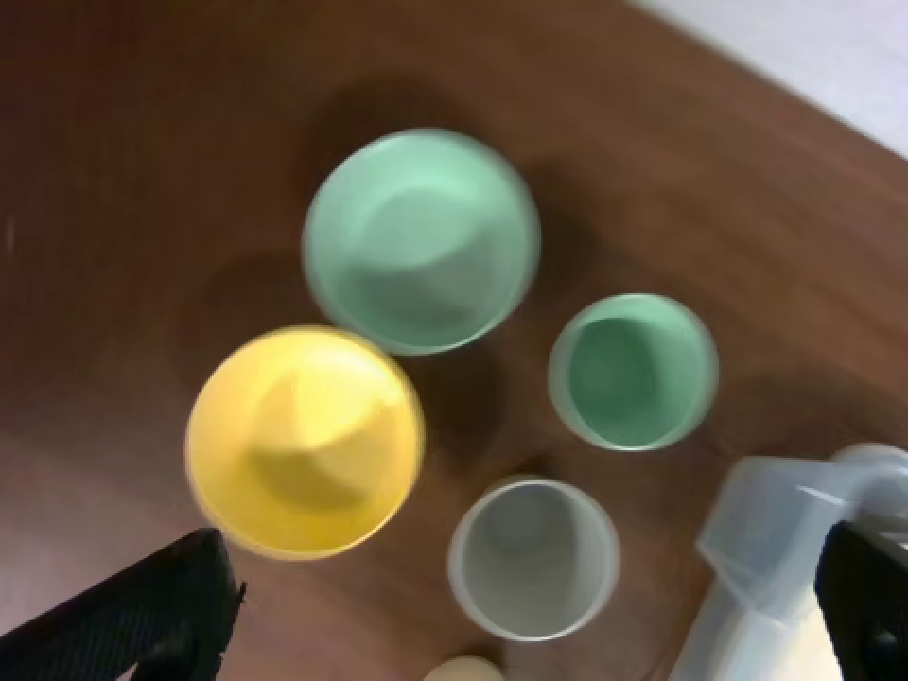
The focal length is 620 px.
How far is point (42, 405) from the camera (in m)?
0.354
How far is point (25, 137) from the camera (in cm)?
36.2
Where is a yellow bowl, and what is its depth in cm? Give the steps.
Location: (307, 415)
Edge pixels: (223, 362), (384, 523)
Size in the image = √((384 − 223)² + (523 − 362)²) = 228 px
True size ≈ 12.0 cm
Depth = focal length × true size / size in the image = 620 × 12.0 / 228 = 32.6 cm
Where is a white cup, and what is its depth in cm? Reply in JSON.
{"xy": [534, 555], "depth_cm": 37.5}
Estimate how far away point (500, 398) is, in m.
0.380
